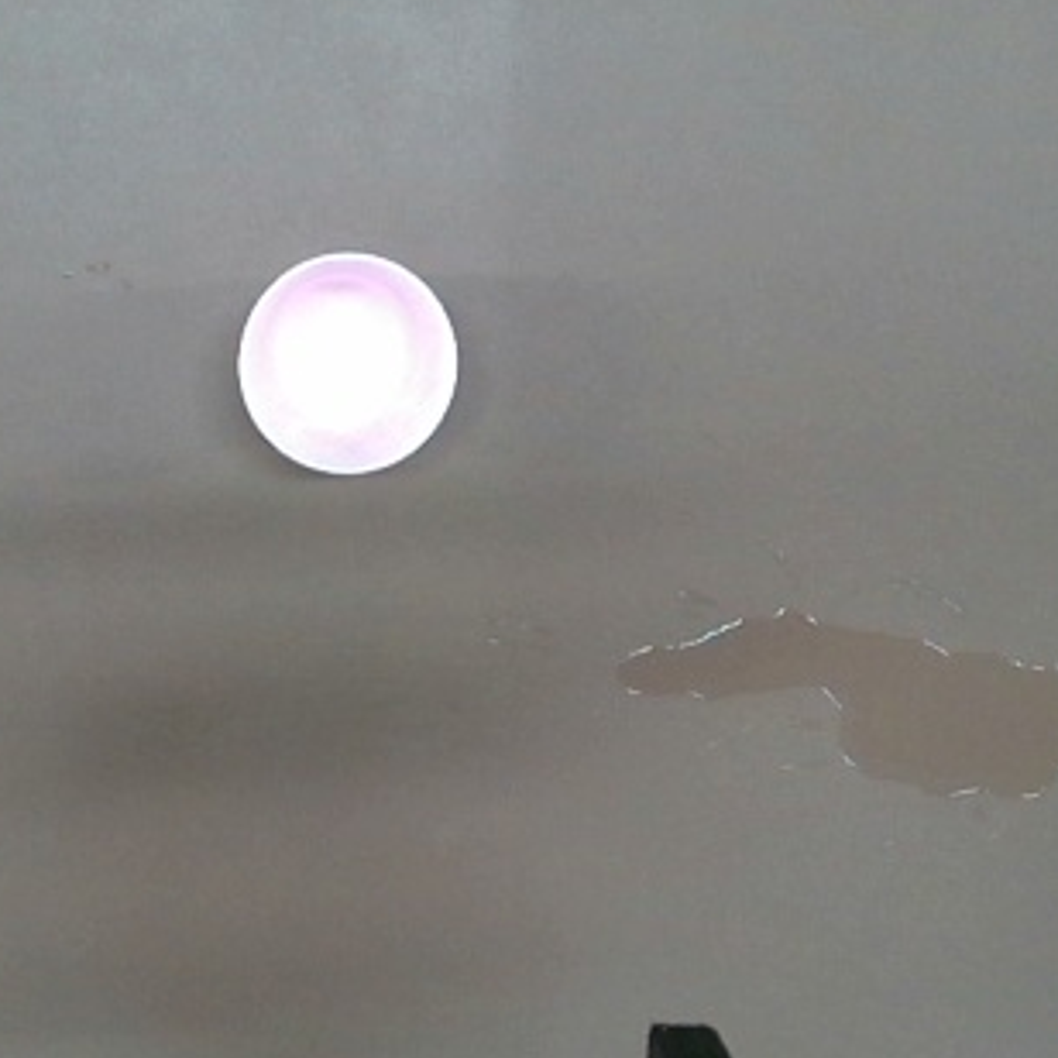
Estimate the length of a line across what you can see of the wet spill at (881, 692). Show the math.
Actual size ≈ 6.5 cm
Edges: (870, 775), (889, 636)
Size in the image = √((889 - 870)² + (775 - 636)²) = 140 px
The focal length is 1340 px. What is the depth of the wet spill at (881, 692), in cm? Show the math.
Depth = focal length · actual size / size in the image = 1340 · 6.5 / 140 = 62.2 cm
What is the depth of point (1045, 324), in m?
0.555
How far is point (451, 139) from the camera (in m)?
0.526
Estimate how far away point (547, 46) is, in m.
0.519
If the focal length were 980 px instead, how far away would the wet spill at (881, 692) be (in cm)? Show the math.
Depth = focal length · actual size / size in the image = 980 · 6.5 / 140 = 45.5 cm
